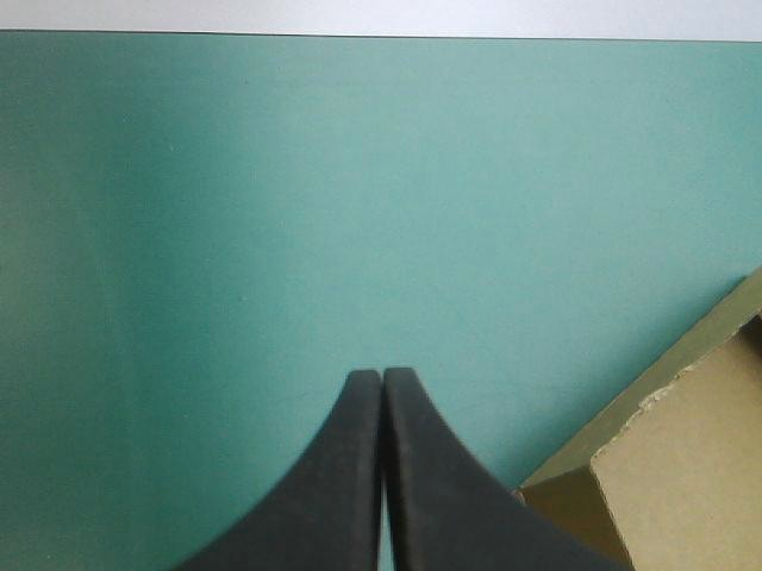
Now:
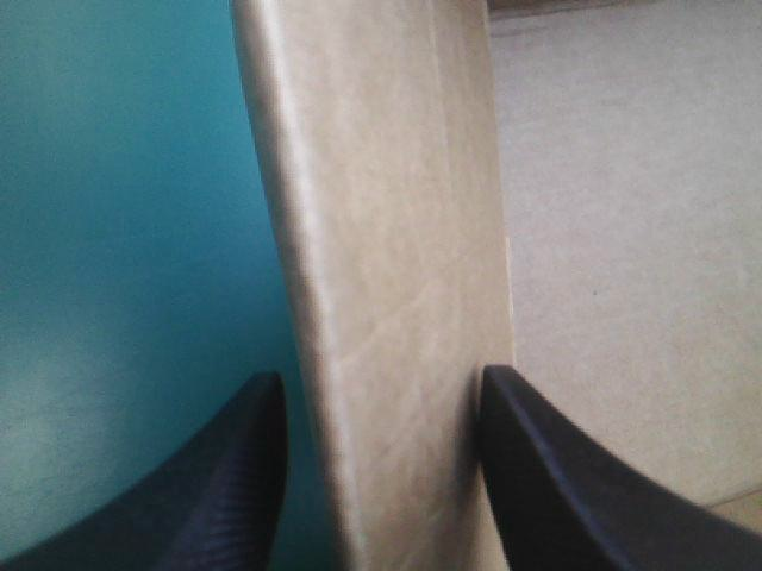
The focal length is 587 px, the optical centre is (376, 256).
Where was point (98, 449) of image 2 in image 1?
out of view
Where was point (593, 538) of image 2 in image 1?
on the gripper
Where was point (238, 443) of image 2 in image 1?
on the gripper
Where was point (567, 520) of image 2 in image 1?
on the gripper
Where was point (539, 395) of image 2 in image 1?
on the gripper
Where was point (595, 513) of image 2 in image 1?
on the gripper
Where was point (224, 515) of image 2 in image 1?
on the gripper
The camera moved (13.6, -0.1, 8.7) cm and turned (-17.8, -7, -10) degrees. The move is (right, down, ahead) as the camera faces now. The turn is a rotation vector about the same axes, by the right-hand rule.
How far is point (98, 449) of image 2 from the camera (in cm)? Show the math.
Match in image 1: out of view, so can't triangulate
Depth ≈ 27.3 cm
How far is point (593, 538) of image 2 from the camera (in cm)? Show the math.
Match in image 1: it moves with the camera, so can't triangulate
Depth ≈ 6.3 cm
